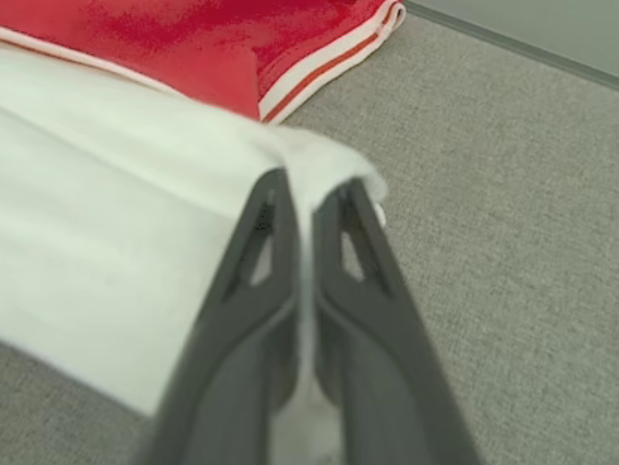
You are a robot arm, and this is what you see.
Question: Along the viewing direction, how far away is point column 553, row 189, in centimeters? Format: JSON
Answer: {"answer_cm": 32.2}

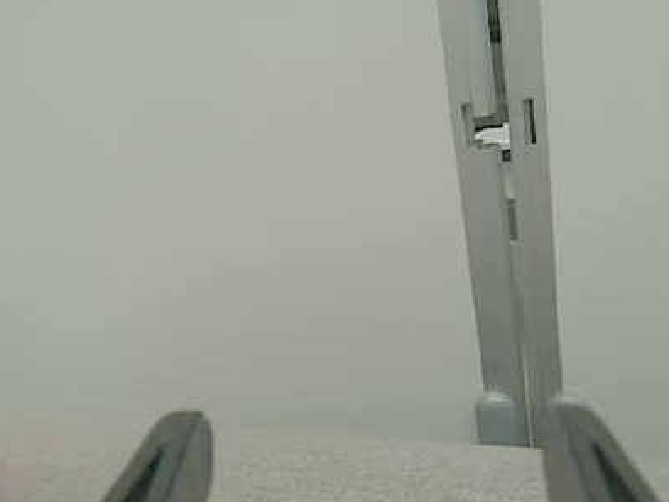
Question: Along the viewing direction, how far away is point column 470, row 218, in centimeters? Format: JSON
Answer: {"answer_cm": 73.6}

